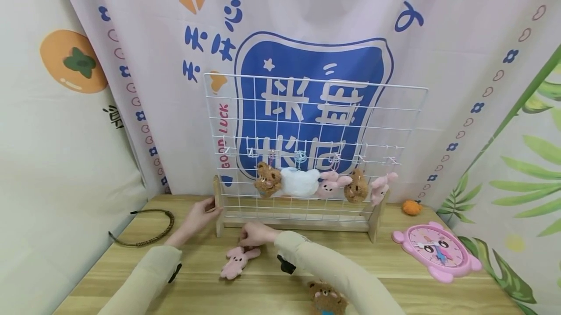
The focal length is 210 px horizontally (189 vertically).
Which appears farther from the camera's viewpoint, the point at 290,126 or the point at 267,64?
the point at 290,126

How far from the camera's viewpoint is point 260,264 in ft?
1.780

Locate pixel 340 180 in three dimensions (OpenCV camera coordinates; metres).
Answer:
(0.130, 0.062, 0.515)

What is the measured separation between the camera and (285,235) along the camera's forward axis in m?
0.458

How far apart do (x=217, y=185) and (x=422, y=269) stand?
0.586 meters

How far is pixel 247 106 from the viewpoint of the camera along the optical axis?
572mm

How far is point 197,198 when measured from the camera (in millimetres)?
727

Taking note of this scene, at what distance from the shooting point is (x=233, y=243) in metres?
0.596

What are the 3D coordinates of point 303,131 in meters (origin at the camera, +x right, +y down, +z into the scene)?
(0.048, -0.086, 0.608)

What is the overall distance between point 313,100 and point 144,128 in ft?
1.700

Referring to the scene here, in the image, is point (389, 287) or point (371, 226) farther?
point (371, 226)

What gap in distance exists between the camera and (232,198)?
68.0cm

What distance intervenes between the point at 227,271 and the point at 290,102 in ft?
1.595

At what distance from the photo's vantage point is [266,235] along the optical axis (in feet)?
1.571

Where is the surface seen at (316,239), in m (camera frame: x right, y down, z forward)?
(0.087, 0.266, 0.620)

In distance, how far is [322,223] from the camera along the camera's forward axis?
0.643m

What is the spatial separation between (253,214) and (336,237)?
0.258 metres

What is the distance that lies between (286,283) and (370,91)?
0.574m

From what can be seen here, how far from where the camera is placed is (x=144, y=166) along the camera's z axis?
66.8cm

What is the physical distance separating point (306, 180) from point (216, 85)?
33.9 centimetres
